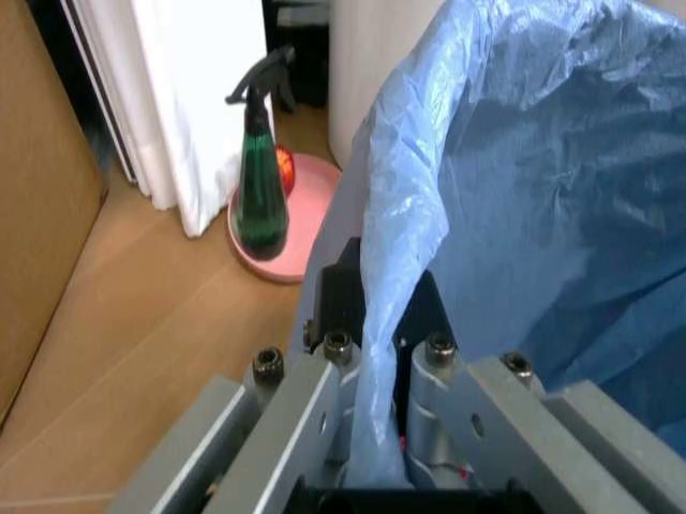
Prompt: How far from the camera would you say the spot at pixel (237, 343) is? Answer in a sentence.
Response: The depth is 0.472 m.

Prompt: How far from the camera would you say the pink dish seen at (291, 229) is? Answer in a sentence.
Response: The depth is 0.566 m.

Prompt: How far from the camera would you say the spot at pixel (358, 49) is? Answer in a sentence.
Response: The depth is 0.505 m.

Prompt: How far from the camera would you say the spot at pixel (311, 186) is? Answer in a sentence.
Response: The depth is 0.610 m.

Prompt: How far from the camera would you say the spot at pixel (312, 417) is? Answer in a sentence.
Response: The depth is 0.074 m.

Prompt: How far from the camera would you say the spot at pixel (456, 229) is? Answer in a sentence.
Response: The depth is 0.200 m.

